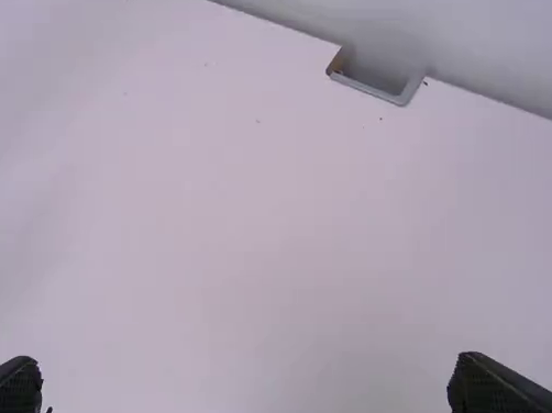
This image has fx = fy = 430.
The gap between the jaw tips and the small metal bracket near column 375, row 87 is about 0.275 m.
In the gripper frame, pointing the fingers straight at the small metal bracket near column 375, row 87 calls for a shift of 0.093 m to the right and 0.024 m up.
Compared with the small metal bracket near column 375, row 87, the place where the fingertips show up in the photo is lower.
